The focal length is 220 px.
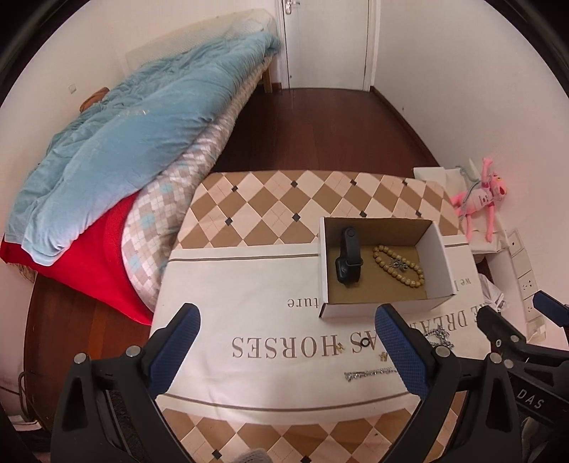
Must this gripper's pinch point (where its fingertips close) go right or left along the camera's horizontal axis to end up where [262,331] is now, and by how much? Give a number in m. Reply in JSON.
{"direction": "left", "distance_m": 0.032}

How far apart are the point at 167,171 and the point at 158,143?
8.0 cm

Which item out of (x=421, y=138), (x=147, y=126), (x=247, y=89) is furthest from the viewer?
(x=421, y=138)

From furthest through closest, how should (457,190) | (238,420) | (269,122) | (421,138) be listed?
(269,122) → (421,138) → (457,190) → (238,420)

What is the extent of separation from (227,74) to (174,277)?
730 mm

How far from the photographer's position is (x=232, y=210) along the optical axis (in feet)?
1.313

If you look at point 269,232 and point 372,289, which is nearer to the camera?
point 372,289

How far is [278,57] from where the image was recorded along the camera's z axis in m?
1.568

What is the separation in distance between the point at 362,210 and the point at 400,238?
0.094 meters

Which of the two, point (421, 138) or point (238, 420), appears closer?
point (238, 420)

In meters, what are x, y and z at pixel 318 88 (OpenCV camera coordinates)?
(0.344, -1.621, 1.874)

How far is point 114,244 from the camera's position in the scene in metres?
0.325

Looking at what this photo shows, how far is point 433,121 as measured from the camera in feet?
3.150

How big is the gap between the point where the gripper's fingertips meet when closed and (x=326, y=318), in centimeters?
17.9

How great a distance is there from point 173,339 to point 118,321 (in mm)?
999

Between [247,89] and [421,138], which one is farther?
[421,138]

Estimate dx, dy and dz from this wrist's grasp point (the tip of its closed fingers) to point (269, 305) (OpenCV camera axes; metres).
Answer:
(-0.024, 0.056, 0.171)

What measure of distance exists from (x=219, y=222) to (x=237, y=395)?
28.9 centimetres

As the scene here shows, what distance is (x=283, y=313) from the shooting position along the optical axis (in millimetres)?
294

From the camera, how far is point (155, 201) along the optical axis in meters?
0.396

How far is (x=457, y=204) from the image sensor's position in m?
0.678

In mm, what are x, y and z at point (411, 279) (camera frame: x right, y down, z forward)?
(200, 59, 302)

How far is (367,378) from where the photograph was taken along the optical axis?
235mm

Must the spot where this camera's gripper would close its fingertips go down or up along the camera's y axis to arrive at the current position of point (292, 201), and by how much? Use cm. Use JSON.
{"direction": "up", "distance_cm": 11.0}

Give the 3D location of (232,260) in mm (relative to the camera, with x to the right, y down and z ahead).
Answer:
(-87, 31, 344)

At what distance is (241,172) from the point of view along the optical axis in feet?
1.490

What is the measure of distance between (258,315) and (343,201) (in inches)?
9.97
